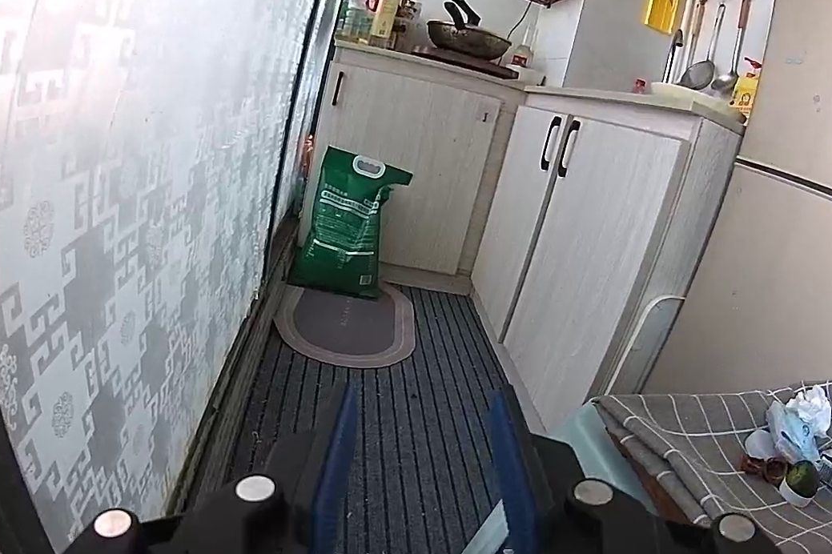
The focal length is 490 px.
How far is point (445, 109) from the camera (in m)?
1.418
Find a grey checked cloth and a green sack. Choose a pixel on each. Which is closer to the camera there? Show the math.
Grey checked cloth: pixel (689, 427), depth ≈ 32.1 cm
Green sack: pixel (337, 257), depth ≈ 139.8 cm
Comparison: 32.1 < 139.8
Closer to the camera: grey checked cloth
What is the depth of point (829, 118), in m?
0.426
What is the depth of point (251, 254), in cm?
87.3
